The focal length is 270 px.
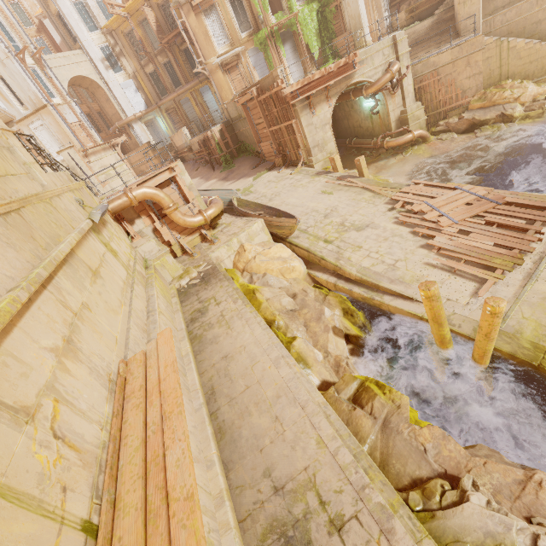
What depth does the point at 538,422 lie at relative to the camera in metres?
5.79

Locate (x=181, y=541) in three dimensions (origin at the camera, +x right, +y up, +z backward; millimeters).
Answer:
(-601, -1758, -1789)

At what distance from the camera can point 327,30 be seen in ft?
77.0

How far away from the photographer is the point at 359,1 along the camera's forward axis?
21438 millimetres

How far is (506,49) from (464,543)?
22759mm

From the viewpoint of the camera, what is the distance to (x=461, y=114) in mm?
17203

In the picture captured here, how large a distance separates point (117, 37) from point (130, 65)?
2510 millimetres

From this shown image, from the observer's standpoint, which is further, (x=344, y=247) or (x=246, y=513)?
(x=344, y=247)

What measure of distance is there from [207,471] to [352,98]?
2162 cm

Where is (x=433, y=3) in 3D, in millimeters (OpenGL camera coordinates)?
(12260, 20520, -20812)

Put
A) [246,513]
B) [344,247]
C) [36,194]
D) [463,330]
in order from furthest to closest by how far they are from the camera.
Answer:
[344,247]
[463,330]
[36,194]
[246,513]

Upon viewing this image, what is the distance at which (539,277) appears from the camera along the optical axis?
729 cm

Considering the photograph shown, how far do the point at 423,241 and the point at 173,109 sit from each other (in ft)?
114

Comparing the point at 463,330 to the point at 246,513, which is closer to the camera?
the point at 246,513

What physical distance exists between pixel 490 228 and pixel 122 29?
39.7 meters

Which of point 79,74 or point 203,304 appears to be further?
point 79,74

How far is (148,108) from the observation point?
106 ft

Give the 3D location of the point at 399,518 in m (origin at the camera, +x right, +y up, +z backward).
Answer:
(1.42, -2.75, -3.06)

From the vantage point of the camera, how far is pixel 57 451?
216 cm

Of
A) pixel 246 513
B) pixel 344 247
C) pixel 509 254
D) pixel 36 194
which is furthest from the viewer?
pixel 344 247

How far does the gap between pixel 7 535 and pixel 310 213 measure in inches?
516

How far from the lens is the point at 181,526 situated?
1.86 meters

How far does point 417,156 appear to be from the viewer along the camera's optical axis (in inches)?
693
